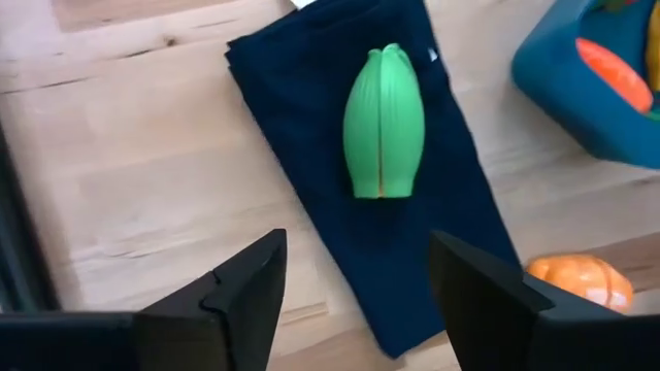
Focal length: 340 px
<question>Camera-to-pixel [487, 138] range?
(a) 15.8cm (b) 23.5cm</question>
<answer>(b)</answer>
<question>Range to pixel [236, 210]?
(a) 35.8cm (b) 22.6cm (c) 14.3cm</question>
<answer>(b)</answer>
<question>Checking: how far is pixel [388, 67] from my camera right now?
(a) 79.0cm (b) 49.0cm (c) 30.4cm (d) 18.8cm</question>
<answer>(d)</answer>
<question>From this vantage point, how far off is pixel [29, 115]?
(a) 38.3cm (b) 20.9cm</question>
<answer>(b)</answer>
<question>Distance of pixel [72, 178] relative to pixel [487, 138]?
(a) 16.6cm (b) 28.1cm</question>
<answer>(b)</answer>
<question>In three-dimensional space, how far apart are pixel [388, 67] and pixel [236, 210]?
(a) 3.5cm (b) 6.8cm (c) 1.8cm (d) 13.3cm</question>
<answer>(d)</answer>
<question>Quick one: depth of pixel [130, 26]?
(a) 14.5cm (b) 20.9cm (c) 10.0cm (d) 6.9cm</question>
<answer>(b)</answer>
